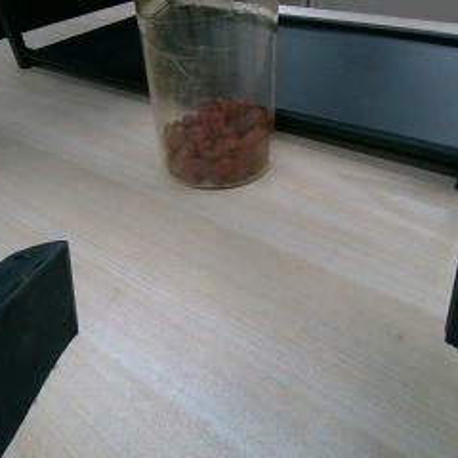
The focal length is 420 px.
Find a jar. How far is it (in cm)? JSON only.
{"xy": [207, 37], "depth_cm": 17.9}
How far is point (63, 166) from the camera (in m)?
0.25
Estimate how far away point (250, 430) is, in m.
0.12
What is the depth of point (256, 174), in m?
0.23
